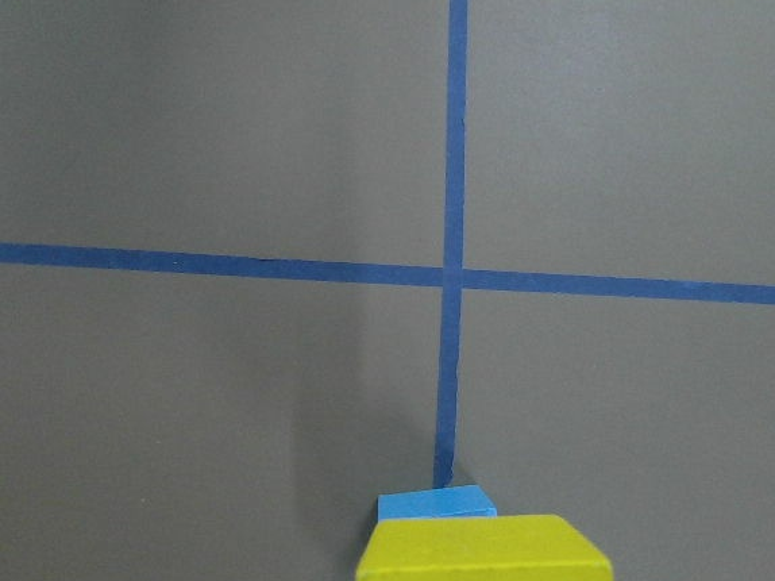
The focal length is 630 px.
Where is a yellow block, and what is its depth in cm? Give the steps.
Position in the image: (520, 558)
Endpoints: (361, 560), (608, 560)
Size in the image = 608 - 361 = 247 px
Real size ≈ 5.8 cm
Distance = focal length × real size / size in the image = 630 × 5.8 / 247 = 14.8 cm
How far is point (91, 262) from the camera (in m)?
0.302
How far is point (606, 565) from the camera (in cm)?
14.5
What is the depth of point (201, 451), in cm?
29.6
